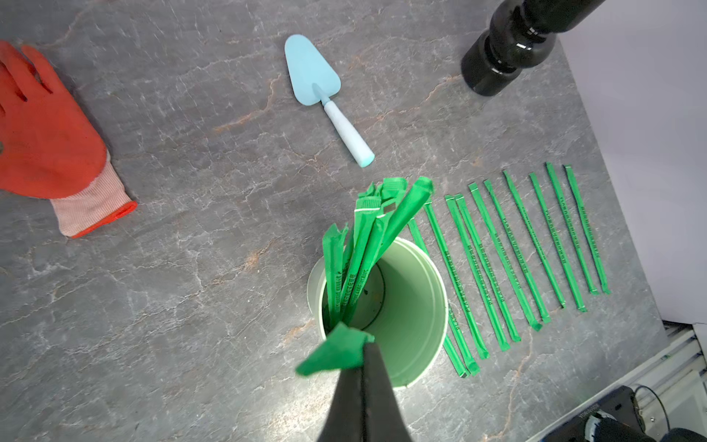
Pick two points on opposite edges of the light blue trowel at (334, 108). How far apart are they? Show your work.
Real size ≈ 19.6 cm
Edge pixels: (284, 46), (374, 157)
Size in pixels = √((374 − 284)² + (157 − 46)²) = 143 px
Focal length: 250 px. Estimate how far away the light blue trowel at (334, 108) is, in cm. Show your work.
Depth = focal length × real size / size in pixels = 250 × 19.6 / 143 = 34.3 cm
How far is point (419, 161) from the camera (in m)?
0.398
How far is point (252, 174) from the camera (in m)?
0.332
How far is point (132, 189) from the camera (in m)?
0.295
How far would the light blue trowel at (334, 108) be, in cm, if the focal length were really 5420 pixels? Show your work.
Depth = focal length × real size / size in pixels = 5420 × 19.6 / 143 = 742.9 cm
